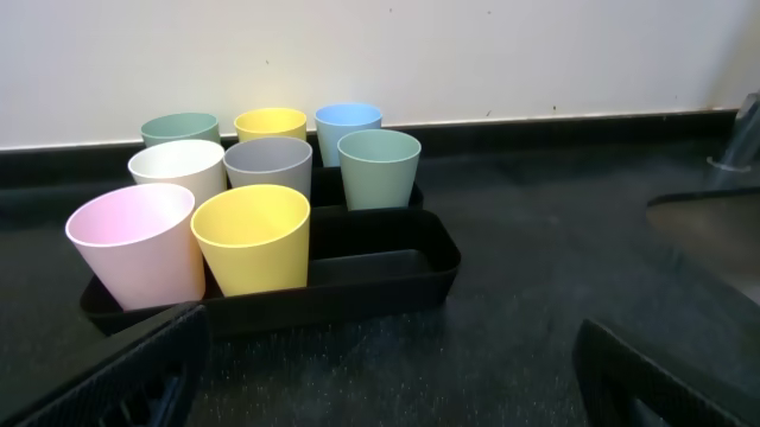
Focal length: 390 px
1. Quick check: width of the yellow cup at column 249, row 224?
Just about 0.066 m.
2. What's the depth of the pink cup at column 127, row 230 in this frame?
Maybe 0.275 m.
